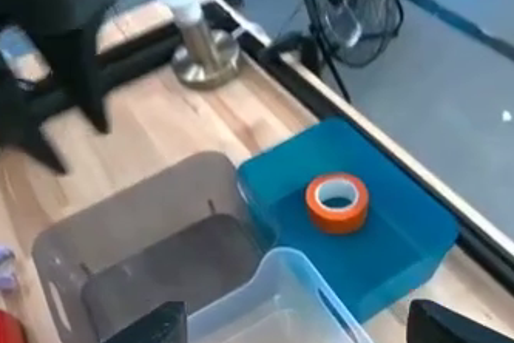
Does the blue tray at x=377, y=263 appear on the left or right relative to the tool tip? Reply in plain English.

To grasp the blue tray at x=377, y=263, the jaws have to slide right.

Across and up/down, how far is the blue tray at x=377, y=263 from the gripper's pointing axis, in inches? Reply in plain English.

To line the gripper up with the blue tray at x=377, y=263 in its own frame, it should move 4.1 in right and 5.5 in down.

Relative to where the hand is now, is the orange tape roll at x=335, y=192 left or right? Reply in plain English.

To grasp the orange tape roll at x=335, y=192, the jaws have to slide right.

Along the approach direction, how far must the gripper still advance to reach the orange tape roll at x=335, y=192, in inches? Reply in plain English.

The axial distance from the jaws to the orange tape roll at x=335, y=192 is 15.9 in.

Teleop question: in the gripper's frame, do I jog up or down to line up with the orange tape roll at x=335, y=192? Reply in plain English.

To aim directly at the orange tape roll at x=335, y=192, the end effector must shift, in its own frame, down.

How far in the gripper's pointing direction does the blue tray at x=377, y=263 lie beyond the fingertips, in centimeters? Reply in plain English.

Moving straight along its axis, the tool tip reaches the level of the blue tray at x=377, y=263 after 34.2 cm.

